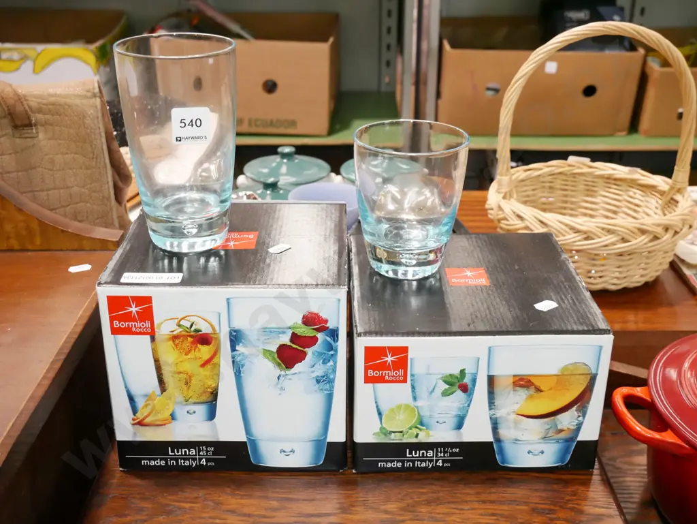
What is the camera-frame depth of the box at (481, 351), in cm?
65.7
